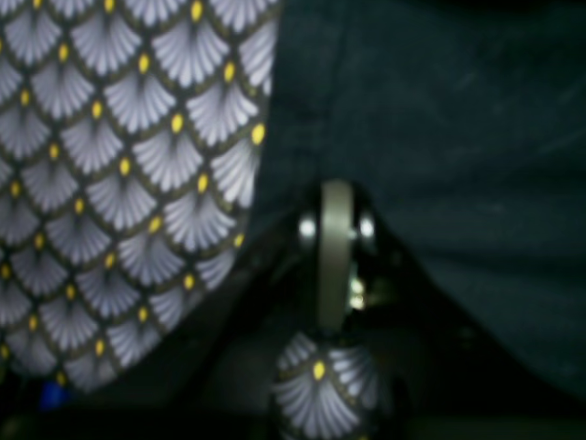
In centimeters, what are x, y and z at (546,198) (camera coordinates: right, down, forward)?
(7.5, -0.6, 9.7)

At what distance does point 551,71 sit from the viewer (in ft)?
0.314

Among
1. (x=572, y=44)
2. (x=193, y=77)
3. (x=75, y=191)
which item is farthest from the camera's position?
(x=75, y=191)

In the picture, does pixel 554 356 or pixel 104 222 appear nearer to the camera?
pixel 554 356

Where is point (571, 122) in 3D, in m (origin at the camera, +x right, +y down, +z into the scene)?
(0.081, -0.028, 0.095)

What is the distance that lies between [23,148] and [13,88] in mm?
26

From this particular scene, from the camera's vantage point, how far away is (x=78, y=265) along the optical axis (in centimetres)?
16.5

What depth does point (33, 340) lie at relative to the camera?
177mm

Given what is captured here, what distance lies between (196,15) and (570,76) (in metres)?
0.124

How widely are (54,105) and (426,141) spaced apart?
0.153 meters

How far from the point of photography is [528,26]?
95 mm

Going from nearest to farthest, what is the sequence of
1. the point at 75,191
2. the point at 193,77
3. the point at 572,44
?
1. the point at 572,44
2. the point at 193,77
3. the point at 75,191

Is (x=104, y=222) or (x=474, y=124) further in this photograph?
(x=104, y=222)

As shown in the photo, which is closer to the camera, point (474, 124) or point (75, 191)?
point (474, 124)

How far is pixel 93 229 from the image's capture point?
16.0 centimetres

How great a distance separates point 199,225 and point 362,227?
7.2 centimetres

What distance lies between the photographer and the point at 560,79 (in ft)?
0.312

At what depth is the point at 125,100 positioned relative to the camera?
147 millimetres

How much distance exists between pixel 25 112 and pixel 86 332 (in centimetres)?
10.0

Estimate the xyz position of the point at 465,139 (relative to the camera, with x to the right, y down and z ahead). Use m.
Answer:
(0.054, -0.025, 0.106)

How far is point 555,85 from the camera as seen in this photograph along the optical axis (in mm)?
96

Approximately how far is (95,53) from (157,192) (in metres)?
0.061

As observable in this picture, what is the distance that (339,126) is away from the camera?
119 mm
